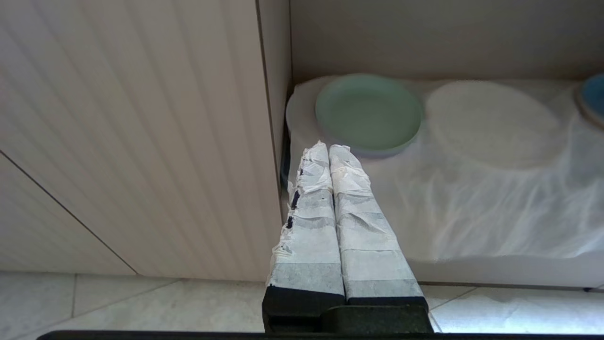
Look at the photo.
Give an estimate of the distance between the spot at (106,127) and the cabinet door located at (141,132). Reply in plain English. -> They're about 4.4 centimetres apart.
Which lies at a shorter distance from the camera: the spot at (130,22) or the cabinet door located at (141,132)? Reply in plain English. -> The spot at (130,22) is the nearer one.
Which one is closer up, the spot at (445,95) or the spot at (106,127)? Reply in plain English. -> the spot at (106,127)
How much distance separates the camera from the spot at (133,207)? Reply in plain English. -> It's roughly 54.9 centimetres from the lens.
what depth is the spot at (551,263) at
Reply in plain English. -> That's 72.5 centimetres.
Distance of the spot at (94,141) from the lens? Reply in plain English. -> Looks like 41.9 centimetres.
